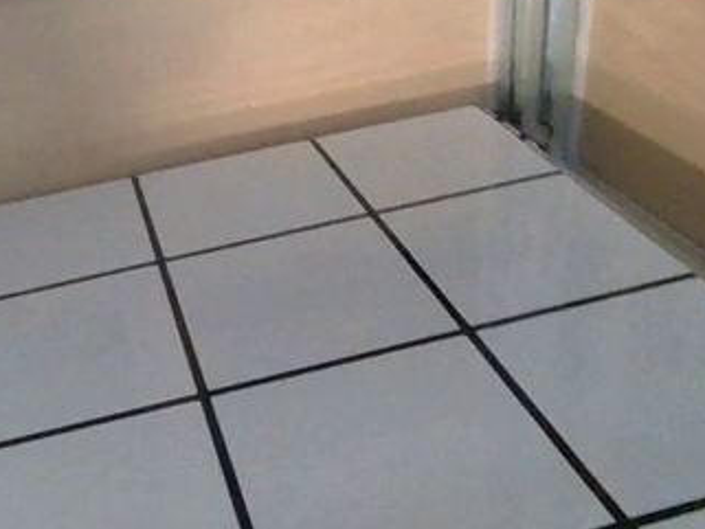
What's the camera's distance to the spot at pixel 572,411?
around 29 centimeters

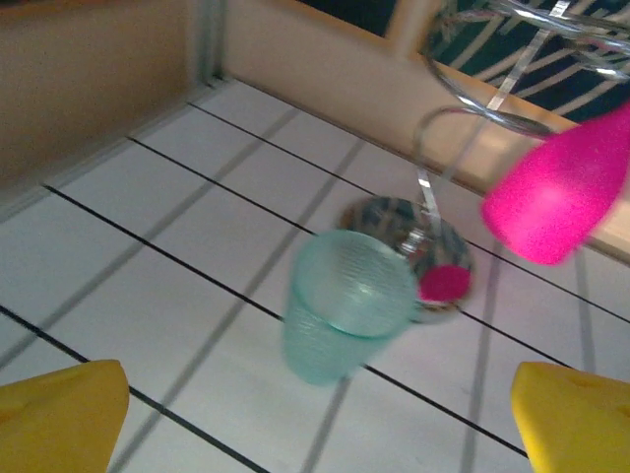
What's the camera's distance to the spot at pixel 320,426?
around 26 centimeters

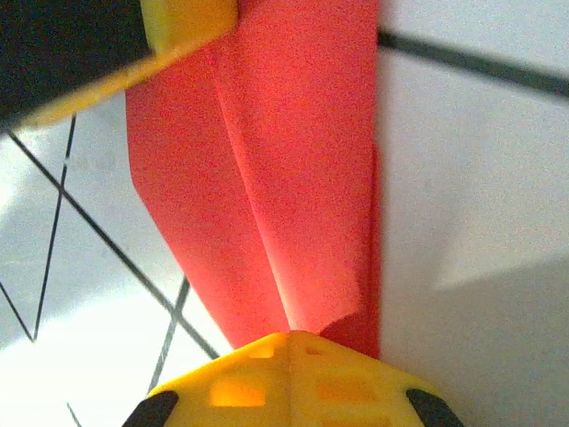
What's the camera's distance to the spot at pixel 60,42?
around 7 centimeters

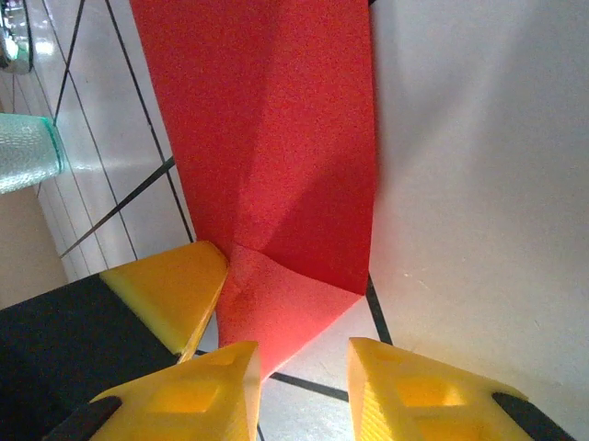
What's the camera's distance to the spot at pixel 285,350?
around 13 centimeters

